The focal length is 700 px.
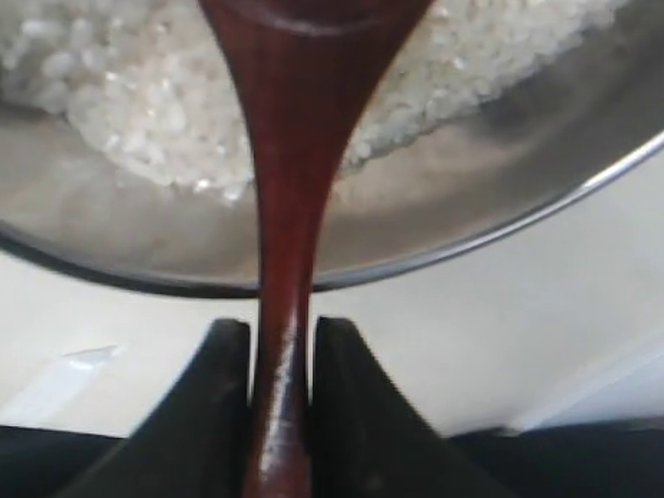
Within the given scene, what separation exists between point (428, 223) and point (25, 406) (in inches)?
7.41

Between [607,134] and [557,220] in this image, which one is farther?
[557,220]

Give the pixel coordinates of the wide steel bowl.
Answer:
(505, 175)

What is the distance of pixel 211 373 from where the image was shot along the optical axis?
0.096m

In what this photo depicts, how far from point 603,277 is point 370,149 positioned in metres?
0.242

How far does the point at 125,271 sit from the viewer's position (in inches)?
3.99

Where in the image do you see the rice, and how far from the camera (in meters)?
(46, 9), 0.087 meters

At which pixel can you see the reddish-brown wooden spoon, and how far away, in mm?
[303,40], 77 mm

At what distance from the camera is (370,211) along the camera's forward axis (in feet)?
0.441

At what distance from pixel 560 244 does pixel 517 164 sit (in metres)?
0.175

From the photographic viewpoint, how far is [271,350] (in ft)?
0.328

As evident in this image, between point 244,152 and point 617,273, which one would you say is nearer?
point 244,152

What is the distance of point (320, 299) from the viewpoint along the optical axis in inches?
10.57

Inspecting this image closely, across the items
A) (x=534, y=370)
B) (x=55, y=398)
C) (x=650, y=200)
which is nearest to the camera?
(x=55, y=398)

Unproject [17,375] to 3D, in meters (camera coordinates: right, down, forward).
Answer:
(-0.106, 0.043, 0.240)

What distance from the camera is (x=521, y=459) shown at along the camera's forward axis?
480 millimetres

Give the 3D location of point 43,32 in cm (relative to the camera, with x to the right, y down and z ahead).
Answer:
(-3.8, -2.8, 8.9)

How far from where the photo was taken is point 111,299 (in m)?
0.223

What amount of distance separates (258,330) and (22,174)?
0.039 m

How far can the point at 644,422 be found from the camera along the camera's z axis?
56.4 cm
